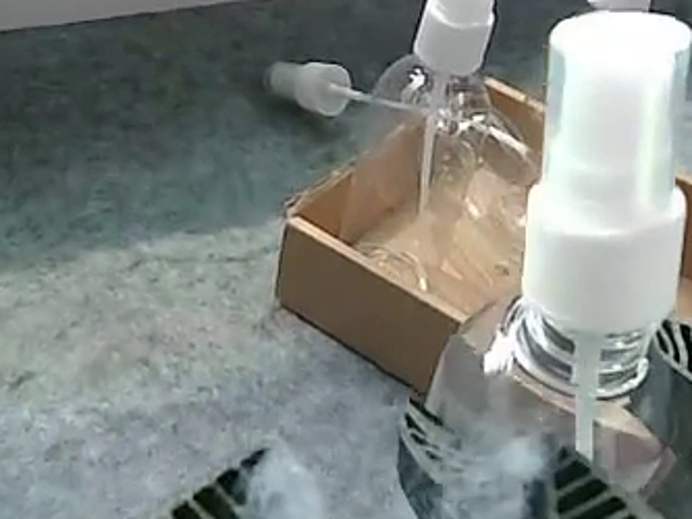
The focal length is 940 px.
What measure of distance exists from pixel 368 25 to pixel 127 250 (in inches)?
9.60

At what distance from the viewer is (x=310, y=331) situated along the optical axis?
1.157 ft

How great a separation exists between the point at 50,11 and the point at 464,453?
1.316ft

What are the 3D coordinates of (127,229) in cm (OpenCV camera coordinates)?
(-8.7, -1.2, 37.6)

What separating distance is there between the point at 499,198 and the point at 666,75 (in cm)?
29.3

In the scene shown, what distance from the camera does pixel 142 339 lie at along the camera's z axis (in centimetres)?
33.3

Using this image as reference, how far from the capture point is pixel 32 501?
276 millimetres

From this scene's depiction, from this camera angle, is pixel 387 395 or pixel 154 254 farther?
pixel 154 254

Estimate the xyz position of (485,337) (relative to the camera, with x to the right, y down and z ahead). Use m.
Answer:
(0.024, 0.013, 0.158)

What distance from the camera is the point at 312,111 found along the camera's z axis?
0.448 meters

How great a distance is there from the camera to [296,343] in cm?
34.6

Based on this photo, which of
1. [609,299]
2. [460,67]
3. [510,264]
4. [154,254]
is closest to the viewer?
[609,299]

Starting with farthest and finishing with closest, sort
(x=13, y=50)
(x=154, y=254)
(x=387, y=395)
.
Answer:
(x=13, y=50) > (x=154, y=254) > (x=387, y=395)

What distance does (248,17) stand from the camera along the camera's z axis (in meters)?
0.528

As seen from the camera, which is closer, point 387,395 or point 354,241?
point 387,395

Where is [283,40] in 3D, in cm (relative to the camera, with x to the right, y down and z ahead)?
(-3.4, -11.8, 51.6)

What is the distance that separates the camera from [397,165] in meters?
0.377

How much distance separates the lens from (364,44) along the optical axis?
53.2 centimetres

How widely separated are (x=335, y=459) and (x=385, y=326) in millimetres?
52

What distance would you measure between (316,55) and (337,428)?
10.06 inches

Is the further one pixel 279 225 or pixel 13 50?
pixel 13 50

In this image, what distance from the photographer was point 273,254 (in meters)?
0.383
